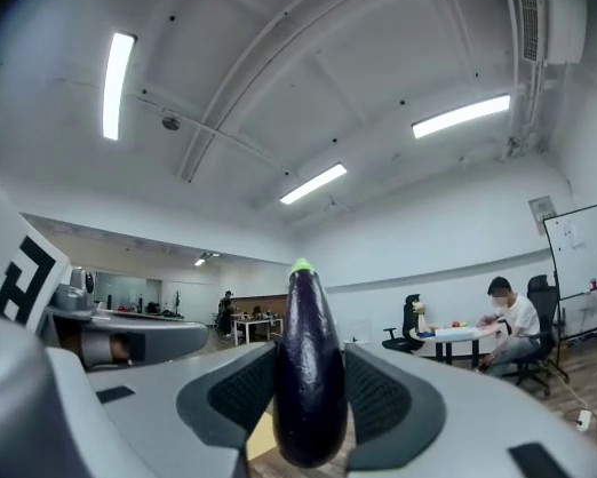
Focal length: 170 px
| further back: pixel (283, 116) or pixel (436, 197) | pixel (436, 197) |
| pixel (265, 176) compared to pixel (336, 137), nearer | pixel (336, 137) |
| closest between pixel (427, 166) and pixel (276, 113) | pixel (276, 113) |
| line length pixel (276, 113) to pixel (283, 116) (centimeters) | 10 |
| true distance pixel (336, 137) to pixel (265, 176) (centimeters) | 148 |
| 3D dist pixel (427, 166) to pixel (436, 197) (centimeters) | 56 |
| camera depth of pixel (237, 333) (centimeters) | 469 |
